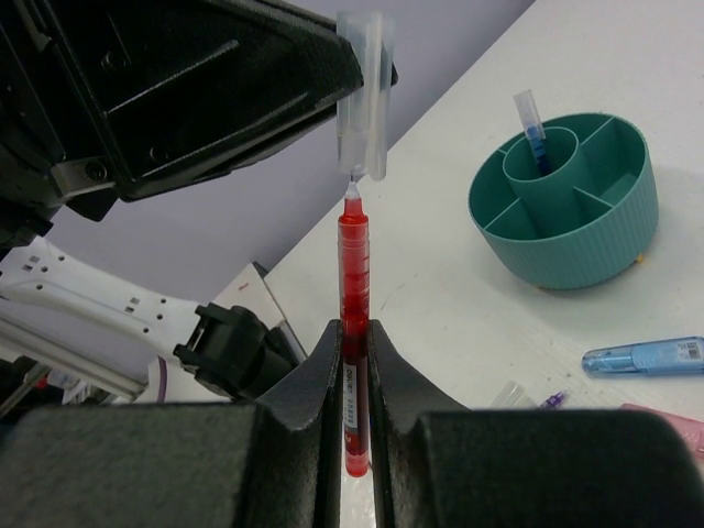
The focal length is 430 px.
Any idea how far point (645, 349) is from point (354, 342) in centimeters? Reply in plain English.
Looks like 29.4 cm.
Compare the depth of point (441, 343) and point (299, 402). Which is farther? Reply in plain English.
Point (441, 343) sits farther back.
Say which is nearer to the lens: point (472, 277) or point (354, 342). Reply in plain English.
Closer: point (354, 342)
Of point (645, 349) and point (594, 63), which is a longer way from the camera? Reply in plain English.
Point (594, 63), I'd say.
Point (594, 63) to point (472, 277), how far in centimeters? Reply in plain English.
Close to 35.0 cm.
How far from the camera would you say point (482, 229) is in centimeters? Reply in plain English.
Looks like 38.0 cm.
